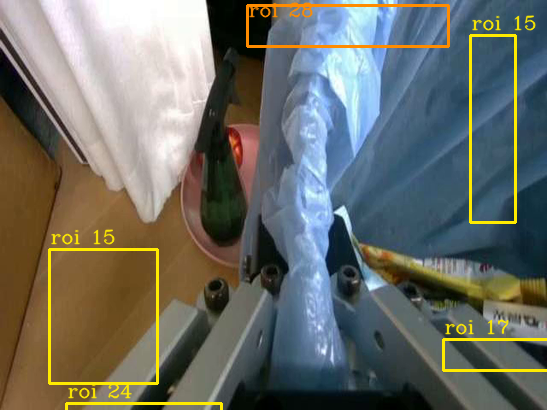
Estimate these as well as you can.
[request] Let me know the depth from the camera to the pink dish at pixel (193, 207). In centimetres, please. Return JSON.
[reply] {"answer_cm": 46.4}
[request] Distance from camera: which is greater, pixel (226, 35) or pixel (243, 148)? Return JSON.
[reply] {"answer": "pixel (226, 35)"}
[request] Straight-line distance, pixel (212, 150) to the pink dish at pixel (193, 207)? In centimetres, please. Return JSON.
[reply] {"answer_cm": 16.7}
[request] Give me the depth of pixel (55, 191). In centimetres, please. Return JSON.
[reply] {"answer_cm": 46.6}
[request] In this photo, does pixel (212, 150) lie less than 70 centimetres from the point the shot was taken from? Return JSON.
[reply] {"answer": true}
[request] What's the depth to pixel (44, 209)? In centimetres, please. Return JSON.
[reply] {"answer_cm": 43.8}
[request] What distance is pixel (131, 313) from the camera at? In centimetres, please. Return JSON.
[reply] {"answer_cm": 41.5}
